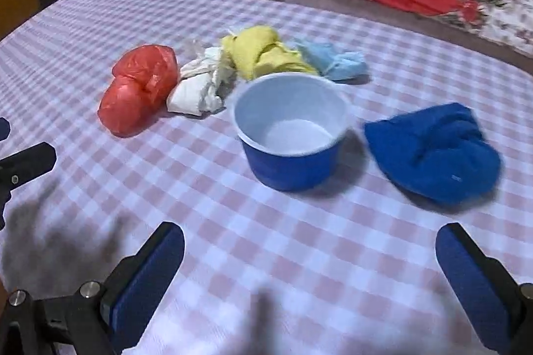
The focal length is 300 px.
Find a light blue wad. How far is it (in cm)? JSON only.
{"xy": [336, 59], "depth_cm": 29.7}
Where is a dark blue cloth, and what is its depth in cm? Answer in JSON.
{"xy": [434, 153], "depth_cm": 19.2}
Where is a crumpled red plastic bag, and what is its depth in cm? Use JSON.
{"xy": [138, 89], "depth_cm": 24.9}
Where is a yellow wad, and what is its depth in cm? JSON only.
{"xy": [262, 57], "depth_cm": 27.4}
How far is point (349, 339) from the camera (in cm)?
14.1
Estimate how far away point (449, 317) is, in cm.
14.5
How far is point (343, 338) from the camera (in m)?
0.142
